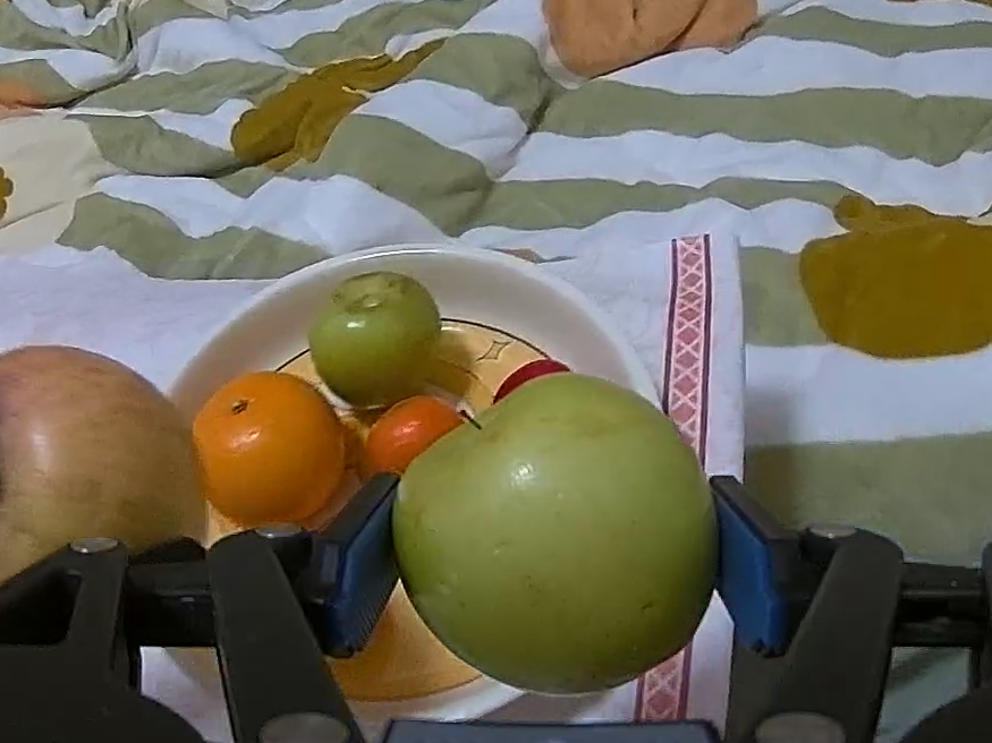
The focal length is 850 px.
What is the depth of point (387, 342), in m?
0.303
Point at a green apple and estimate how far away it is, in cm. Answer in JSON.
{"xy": [552, 532], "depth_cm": 10.9}
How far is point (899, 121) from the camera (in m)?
0.679
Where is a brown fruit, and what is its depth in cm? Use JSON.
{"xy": [61, 445], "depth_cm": 14.9}
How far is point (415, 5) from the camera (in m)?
0.887
